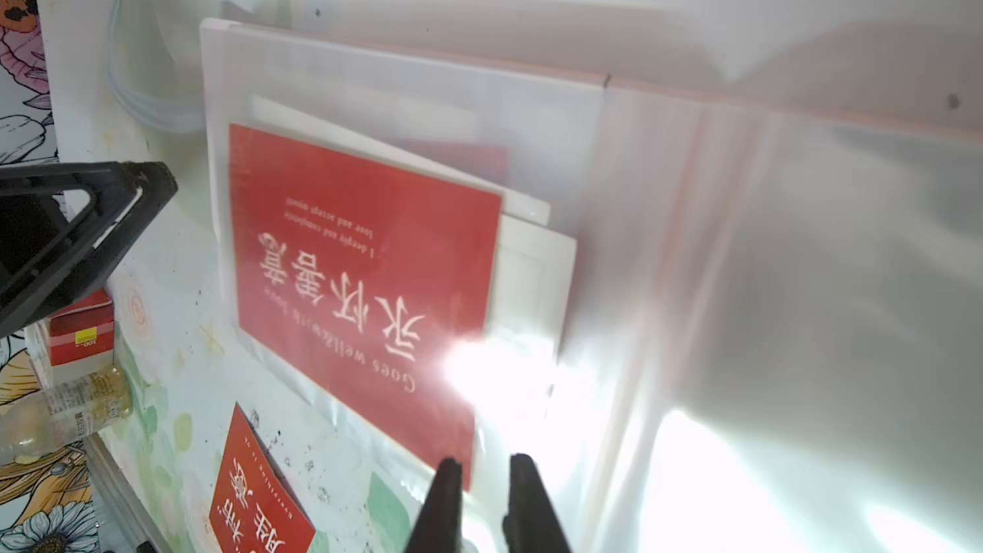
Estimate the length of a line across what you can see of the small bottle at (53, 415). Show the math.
True size ≈ 4.8 cm
Edges: (43, 391), (65, 443)
Size in pixels = √((65 - 43)² + (443 - 391)²) = 56 px
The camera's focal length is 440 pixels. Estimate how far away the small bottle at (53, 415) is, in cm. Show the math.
Distance from the camera = focal length × true size / size in pixels = 440 × 4.8 / 56 = 37.7 cm
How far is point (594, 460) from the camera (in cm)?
12.3
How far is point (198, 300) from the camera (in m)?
0.29
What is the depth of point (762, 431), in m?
0.10
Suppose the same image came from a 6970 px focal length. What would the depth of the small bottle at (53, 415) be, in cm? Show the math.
Distance from the camera = focal length × true size / size in pixels = 6970 × 4.8 / 56 = 597.4 cm
